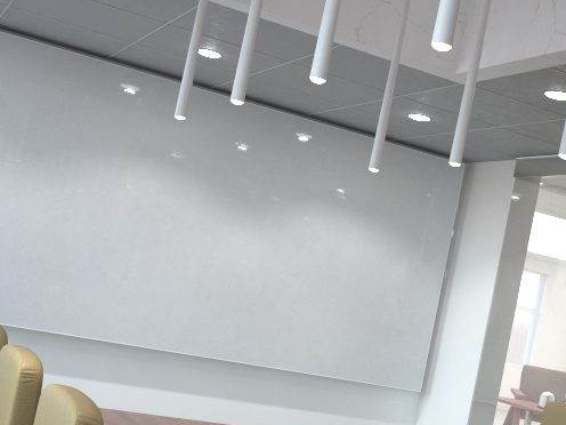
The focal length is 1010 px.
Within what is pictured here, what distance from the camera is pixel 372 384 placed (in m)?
10.6

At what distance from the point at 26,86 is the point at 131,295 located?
205 centimetres

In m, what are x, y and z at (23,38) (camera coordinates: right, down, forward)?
(-2.22, -1.49, 9.04)

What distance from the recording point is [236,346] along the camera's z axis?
9779mm

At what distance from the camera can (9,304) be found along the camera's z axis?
899 centimetres

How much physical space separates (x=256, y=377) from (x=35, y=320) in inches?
89.2

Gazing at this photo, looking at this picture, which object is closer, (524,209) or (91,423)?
(91,423)

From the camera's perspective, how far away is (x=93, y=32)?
8514 mm

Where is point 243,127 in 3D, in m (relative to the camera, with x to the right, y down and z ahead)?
(-0.37, -0.81, 9.80)

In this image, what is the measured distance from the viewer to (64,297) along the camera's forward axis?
30.1 feet

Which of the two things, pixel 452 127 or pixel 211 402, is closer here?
pixel 452 127

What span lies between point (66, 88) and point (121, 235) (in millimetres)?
1380

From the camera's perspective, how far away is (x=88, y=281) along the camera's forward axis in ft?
30.3

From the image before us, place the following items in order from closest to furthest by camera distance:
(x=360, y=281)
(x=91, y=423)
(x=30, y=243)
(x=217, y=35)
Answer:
(x=91, y=423) → (x=217, y=35) → (x=30, y=243) → (x=360, y=281)

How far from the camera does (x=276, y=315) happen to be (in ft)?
32.6

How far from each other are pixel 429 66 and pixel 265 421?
446 centimetres

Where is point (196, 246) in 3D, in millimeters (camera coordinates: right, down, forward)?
(-807, 322, 9625)

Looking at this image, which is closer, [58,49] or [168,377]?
[58,49]

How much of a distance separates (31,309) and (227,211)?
201 centimetres

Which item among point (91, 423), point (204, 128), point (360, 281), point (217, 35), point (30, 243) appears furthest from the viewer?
point (360, 281)

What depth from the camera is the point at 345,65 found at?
7.75 m

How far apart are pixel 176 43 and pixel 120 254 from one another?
6.99 feet

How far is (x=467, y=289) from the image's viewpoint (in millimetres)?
10442
